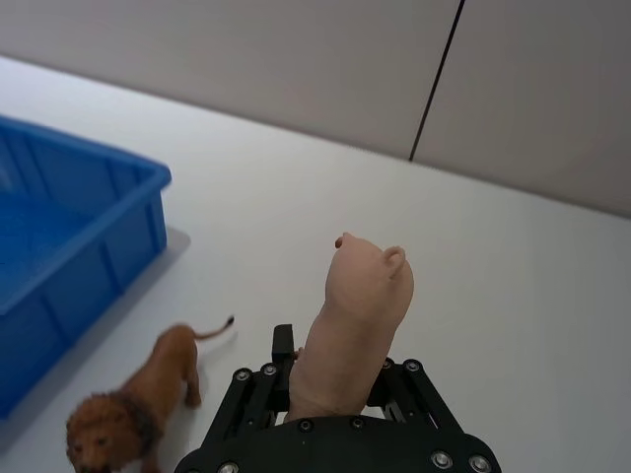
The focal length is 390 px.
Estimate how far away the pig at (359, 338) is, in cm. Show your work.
Physical span ≈ 2.7 cm
Opposite edges: (313, 323), (389, 349)
Apparent span = sqrt((389 - 313)^2 + (349 - 323)^2) = 80 px
Depth = focal length * physical span / apparent span = 390 * 2.7 / 80 = 13.2 cm
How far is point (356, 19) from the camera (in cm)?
40.7
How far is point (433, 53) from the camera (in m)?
0.407
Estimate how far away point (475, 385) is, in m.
0.258
